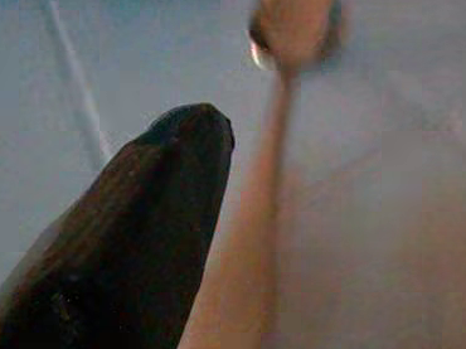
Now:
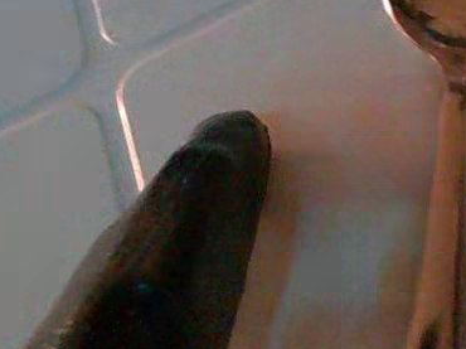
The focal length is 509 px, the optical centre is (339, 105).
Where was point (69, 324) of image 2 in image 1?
on the gripper
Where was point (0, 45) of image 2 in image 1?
[39, 97]
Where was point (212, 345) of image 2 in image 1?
on the gripper
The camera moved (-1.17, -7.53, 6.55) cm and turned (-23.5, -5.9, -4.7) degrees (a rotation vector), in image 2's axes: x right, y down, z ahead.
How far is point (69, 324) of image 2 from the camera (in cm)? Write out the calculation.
Same point in image 1: it moves with the camera, so can't triangulate
Depth by eye: about 5.6 cm
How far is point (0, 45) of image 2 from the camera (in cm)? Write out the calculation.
Same point in image 1: (39, 97)
Lens distortion: small
With the camera's turn undone = (39, 97) rotated by (23.5, 5.9, 4.7) degrees = (90, -144)
Parallax in y = -144 - 45 = -189 px
Pixels from centre = -144 - 105 = -249 px
Depth = (focal length * move down - pixels from centre * move ahead) / parallax = (509 * (-7.53) - (-249) * 6.55) / (-189) = (-3832.77 - (-1630.95)) / (-189) = -2201.82 / (-189) = 11.6 cm
